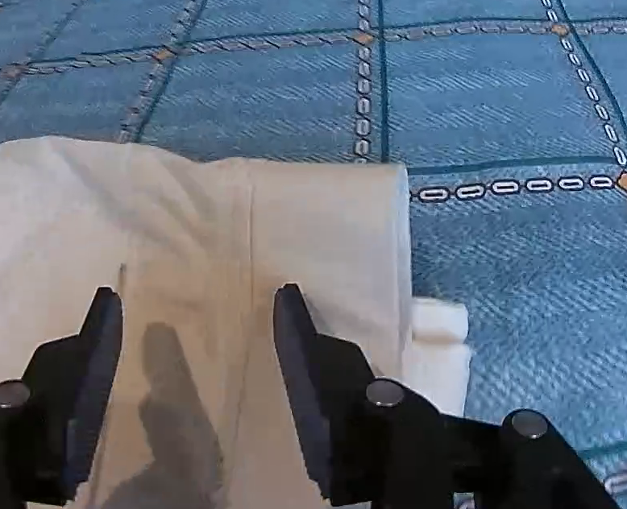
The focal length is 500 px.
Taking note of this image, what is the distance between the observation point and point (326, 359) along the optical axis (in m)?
0.096

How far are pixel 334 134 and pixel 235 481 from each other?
0.166 metres

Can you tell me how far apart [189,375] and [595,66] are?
0.263 m

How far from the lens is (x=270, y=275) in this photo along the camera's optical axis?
13.8 centimetres

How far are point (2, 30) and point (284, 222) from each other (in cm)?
39.5

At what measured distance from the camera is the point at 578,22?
26.2cm

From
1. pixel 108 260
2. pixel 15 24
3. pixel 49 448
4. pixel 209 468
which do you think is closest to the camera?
pixel 49 448

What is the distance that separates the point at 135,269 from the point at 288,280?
47 mm

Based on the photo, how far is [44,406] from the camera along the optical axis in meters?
0.072

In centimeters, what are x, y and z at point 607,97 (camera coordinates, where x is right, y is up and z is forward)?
(16.3, 7.3, 22.3)

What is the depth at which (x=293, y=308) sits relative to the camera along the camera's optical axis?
113mm

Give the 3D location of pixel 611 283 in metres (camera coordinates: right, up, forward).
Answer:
(0.115, -0.016, 0.165)

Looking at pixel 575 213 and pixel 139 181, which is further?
pixel 575 213

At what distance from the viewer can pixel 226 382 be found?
0.420 ft

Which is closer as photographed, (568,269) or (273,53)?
(568,269)

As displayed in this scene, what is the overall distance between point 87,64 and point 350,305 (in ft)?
0.907

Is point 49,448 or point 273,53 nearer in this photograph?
point 49,448

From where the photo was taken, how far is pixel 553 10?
272 millimetres

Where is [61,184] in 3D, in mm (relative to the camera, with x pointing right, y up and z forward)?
(-89, 24, 159)

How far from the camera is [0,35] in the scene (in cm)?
34.9

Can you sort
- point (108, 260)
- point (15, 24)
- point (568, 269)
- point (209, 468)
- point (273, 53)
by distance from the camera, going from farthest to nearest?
1. point (15, 24)
2. point (273, 53)
3. point (568, 269)
4. point (108, 260)
5. point (209, 468)

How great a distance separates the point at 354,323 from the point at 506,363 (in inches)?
2.52

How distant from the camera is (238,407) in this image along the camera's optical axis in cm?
12.5
